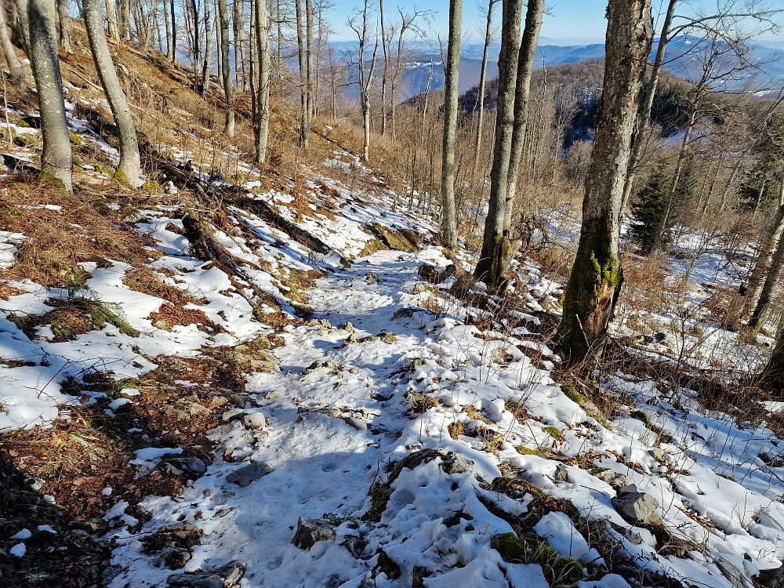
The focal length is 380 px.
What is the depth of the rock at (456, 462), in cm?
278.3
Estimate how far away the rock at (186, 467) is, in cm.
305.7
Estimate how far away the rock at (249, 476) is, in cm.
305.3
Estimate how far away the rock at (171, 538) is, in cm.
245.5
